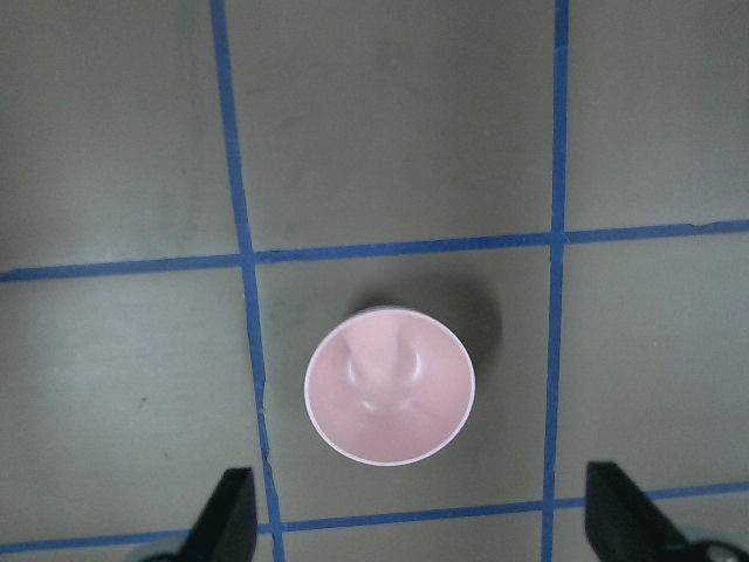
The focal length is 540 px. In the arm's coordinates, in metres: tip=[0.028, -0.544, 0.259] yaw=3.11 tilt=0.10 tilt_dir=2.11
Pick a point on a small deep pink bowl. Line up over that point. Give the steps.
Small deep pink bowl: pixel (389, 381)
Spot straight below the gripper: (380, 310)
Offset right in the picture ≈ 0.007 m
Offset up in the picture ≈ -0.069 m
Picture right, in the arm's axes = (cos(yaw), sin(yaw)) = (cos(3.11), sin(3.11)) = (-1.000, 0.032)
Picture up, in the arm's axes = (-sin(yaw), cos(yaw)) = (-0.032, -1.000)
Move = offset right · picture right + offset up · picture up = 0.007 · (-1.000, 0.032) + (-0.069) · (-0.032, -1.000) = (-0.005, 0.069) m
New position = tip + move = (0.028, -0.544) + (-0.005, 0.069) = (0.023, -0.475) m
Length of the move = √((-0.005)² + 0.069²) = 0.069 m
Already lined up (within 0.02 m)? 0.069 ≥ 0.02, so no
